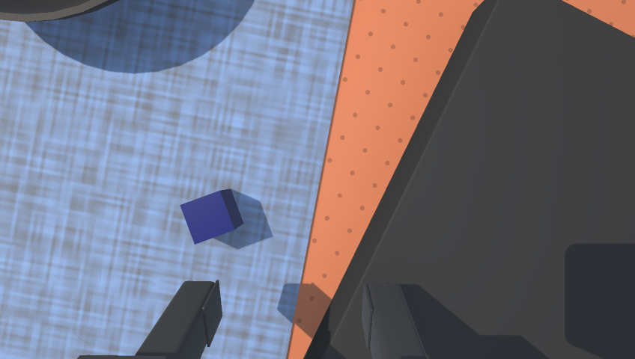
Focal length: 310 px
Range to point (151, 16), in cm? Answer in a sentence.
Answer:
From the viewpoint of this photo, point (151, 16) is 15.8 centimeters away.
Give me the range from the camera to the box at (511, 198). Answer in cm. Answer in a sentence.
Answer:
From where the picture was taken, the box at (511, 198) is about 13.2 centimeters away.
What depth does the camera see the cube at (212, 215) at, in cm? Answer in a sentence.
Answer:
The depth of the cube at (212, 215) is 14.1 centimeters.
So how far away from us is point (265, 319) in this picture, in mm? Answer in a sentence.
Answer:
The depth of point (265, 319) is 162 millimeters.
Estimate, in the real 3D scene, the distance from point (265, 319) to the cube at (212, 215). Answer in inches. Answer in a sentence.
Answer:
The distance from point (265, 319) to the cube at (212, 215) is 2.5 inches.
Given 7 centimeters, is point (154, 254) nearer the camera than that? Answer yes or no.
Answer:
no
